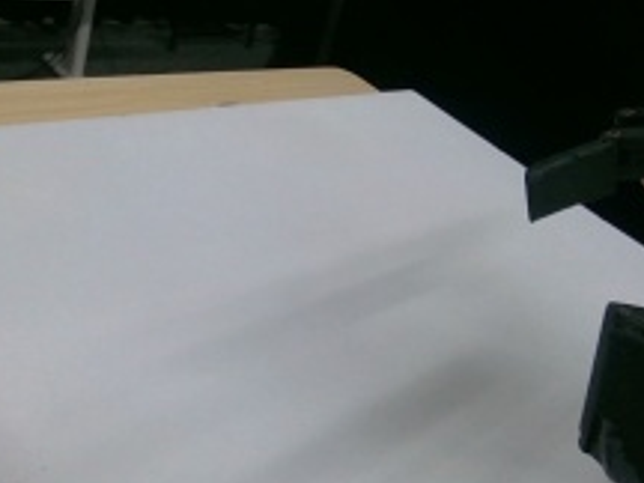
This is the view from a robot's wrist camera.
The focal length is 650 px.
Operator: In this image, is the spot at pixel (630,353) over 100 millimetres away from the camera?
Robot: No
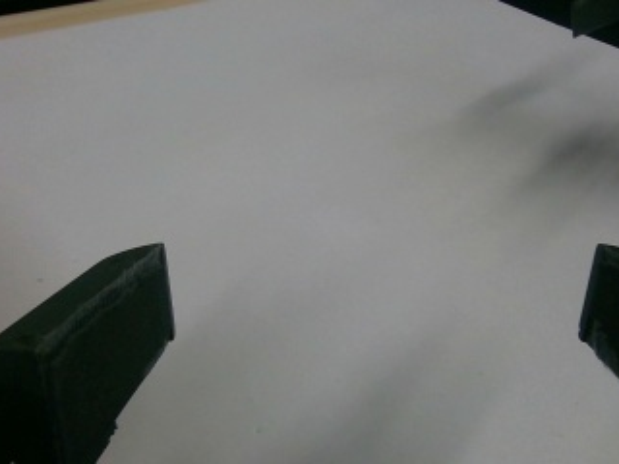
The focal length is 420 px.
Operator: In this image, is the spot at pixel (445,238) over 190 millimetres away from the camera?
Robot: Yes
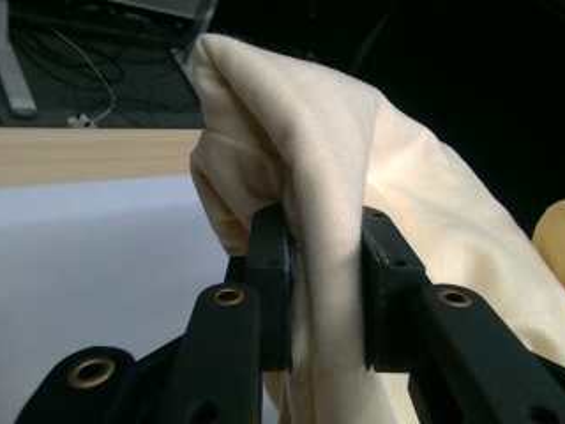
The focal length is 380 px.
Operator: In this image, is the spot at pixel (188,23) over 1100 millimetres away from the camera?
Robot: Yes
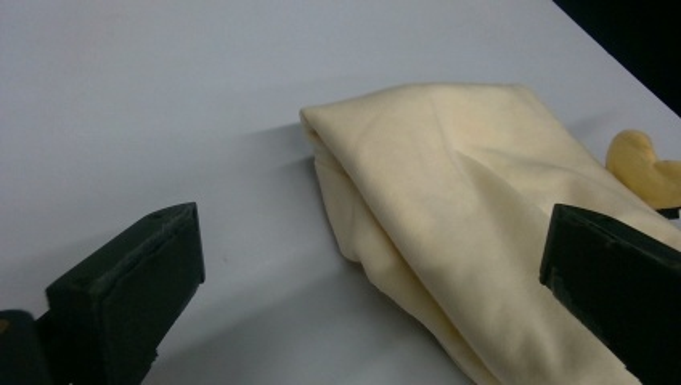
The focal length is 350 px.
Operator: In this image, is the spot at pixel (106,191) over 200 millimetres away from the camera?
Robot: No
